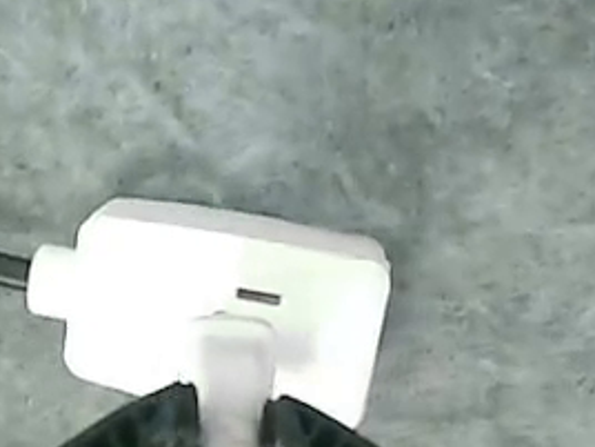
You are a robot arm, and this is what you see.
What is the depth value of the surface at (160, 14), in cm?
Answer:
It's 15.9 cm away.
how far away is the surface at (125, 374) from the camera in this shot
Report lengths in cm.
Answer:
Roughly 16.6 cm.
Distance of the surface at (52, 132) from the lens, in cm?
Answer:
That's 16.6 cm.
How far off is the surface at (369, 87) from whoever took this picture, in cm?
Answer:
I'd estimate 16.0 cm.
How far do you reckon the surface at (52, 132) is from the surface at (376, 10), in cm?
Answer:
Close to 5.6 cm.
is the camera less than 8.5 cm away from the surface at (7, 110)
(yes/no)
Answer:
No.
